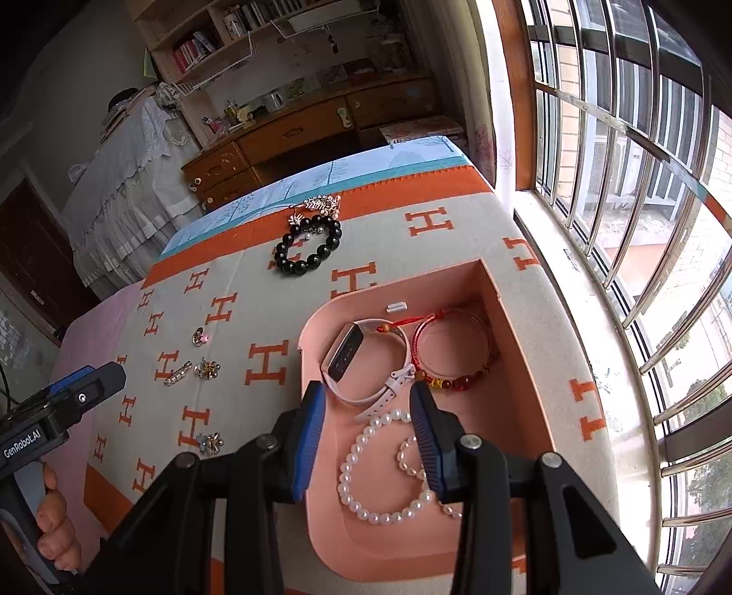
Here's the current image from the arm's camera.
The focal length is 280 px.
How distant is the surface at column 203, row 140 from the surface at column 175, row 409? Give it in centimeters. 153 centimeters
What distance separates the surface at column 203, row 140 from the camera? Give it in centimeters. 111 centimeters
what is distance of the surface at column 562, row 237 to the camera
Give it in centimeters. 65 centimeters
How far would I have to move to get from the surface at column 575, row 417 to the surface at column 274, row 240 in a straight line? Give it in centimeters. 39 centimeters
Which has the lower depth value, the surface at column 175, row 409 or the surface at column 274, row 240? The surface at column 175, row 409
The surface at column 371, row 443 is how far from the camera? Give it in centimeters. 17 centimeters
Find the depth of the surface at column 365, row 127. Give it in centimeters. 91 centimeters
